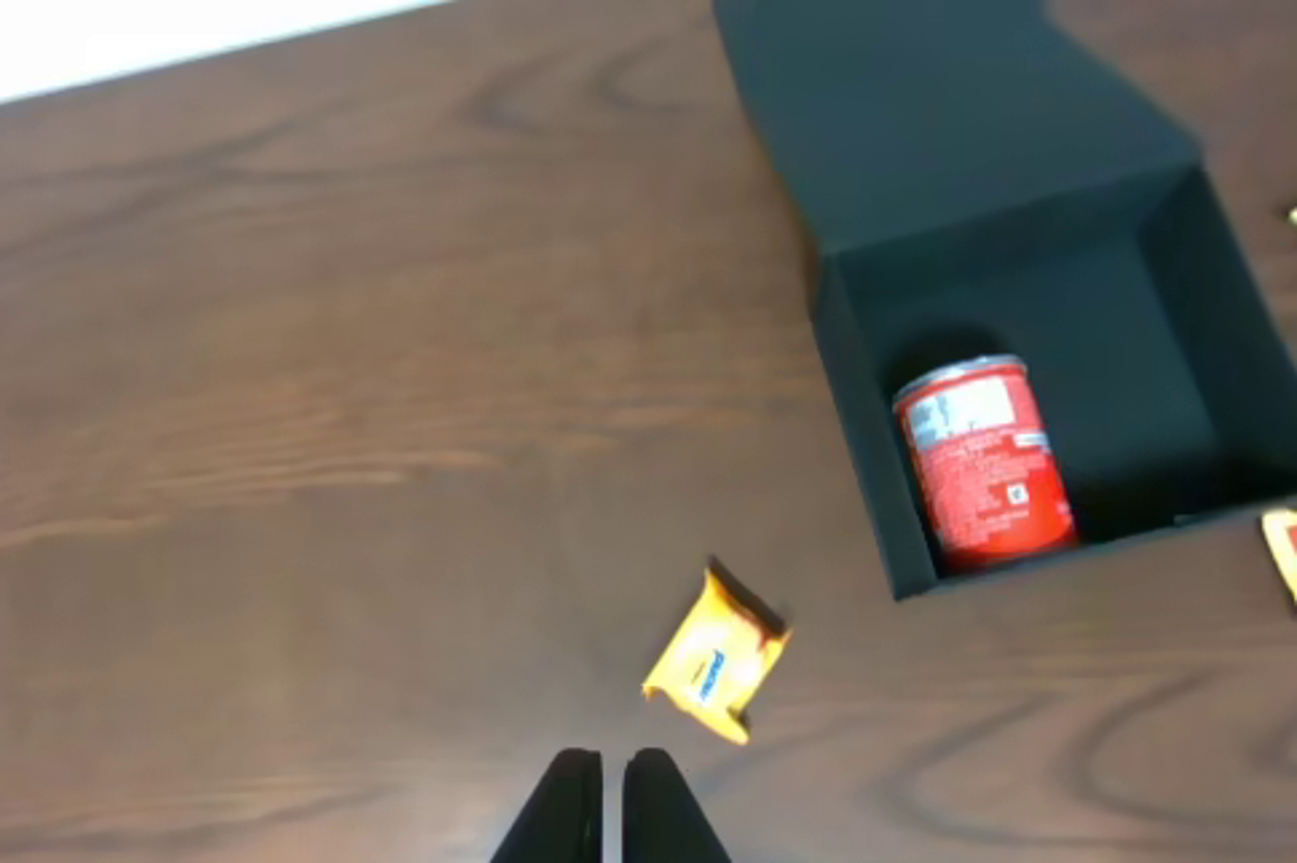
depth of the white label
(Unit: m) Reply in plain English. The depth of the white label is 0.438 metres.
Hey, how wide's the red can, in m? Reply in plain English. The real-world width of the red can is close to 0.065 metres.
How far from the camera would you say the container is, in m? Reply in plain English. The container is at a depth of 0.485 metres.
Please estimate how far the small orange packet at (714, 647) lies from the red can at (987, 462). (Unit: m) Reply in plain English. The distance of the small orange packet from the red can is about 0.169 metres.
